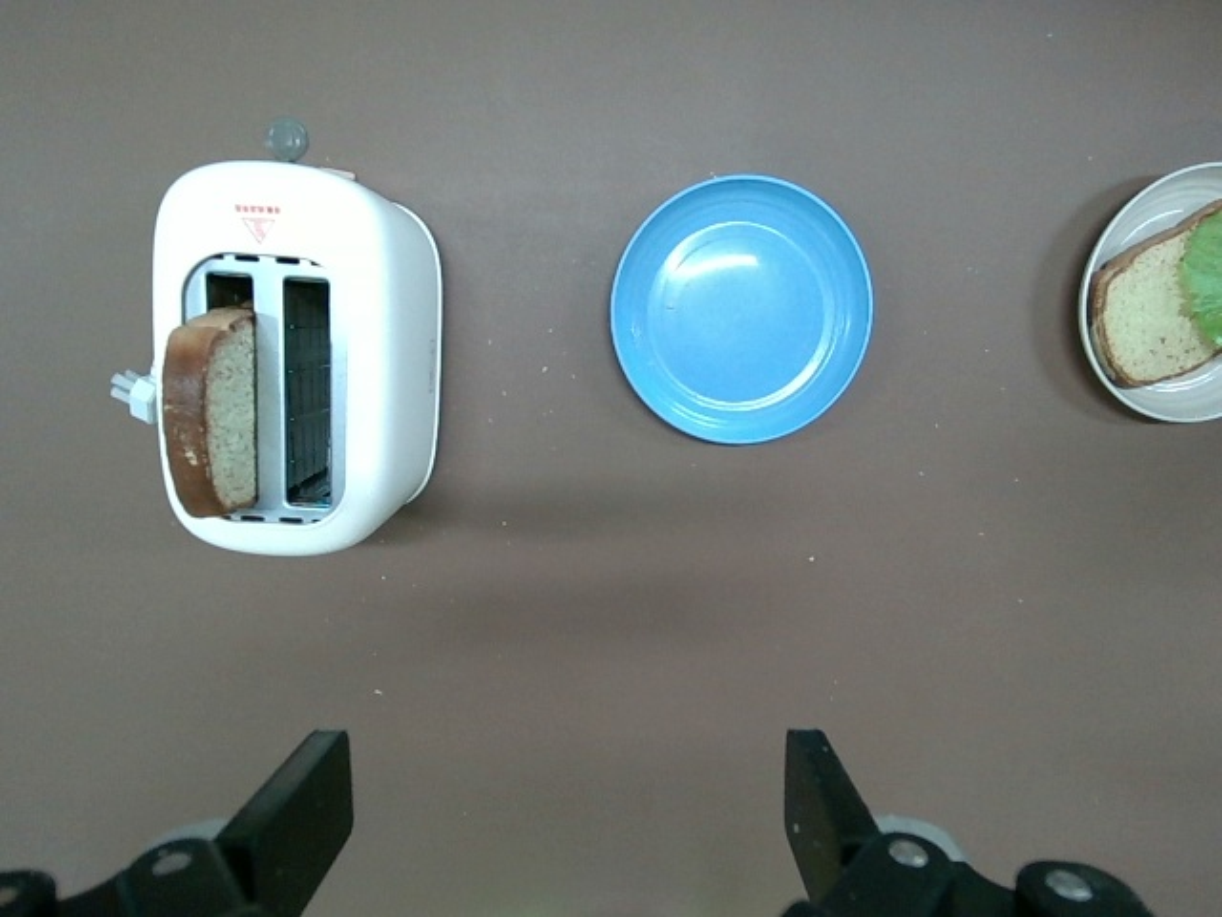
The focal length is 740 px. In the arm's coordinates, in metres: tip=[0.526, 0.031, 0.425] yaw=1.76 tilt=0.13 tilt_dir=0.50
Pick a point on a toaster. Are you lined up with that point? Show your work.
Toaster: pixel (333, 262)
Going straight down, the gripper lands at: (583, 430)
Offset right in the image ≈ -0.132 m
Offset up in the image ≈ 0.122 m
Image right, in the arm's axes = (cos(yaw), sin(yaw)) = (cos(1.76), sin(1.76)) = (-0.188, 0.982)
Image up, in the arm's axes = (-sin(yaw), cos(yaw)) = (-0.982, -0.188)
Move = offset right × image right + offset up × image up = -0.132 × (-0.188, 0.982) + 0.122 × (-0.982, -0.188) = (-0.095, -0.153) m
Goal = tip + move = (0.526, 0.031) + (-0.095, -0.153) = (0.431, -0.122) m
Length of the move = √((-0.095)² + (-0.153)²) = 0.180 m
Lined up (within 0.02 m)? 0.180 ≥ 0.02, so no
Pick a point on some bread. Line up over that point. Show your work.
Bread: pixel (210, 352)
Going straight down, the gripper lands at: (583, 430)
Offset right in the image ≈ -0.179 m
Offset up in the image ≈ 0.077 m
Image right, in the arm's axes = (cos(yaw), sin(yaw)) = (cos(1.76), sin(1.76)) = (-0.188, 0.982)
Image up, in the arm's axes = (-sin(yaw), cos(yaw)) = (-0.982, -0.188)
Move = offset right × image right + offset up × image up = -0.179 × (-0.188, 0.982) + 0.077 × (-0.982, -0.188) = (-0.042, -0.190) m
Goal = tip + move = (0.526, 0.031) + (-0.042, -0.190) = (0.484, -0.159) m
Length of the move = √((-0.042)² + (-0.190)²) = 0.195 m
Lined up already (within 0.02 m)? 0.195 ≥ 0.02, so no
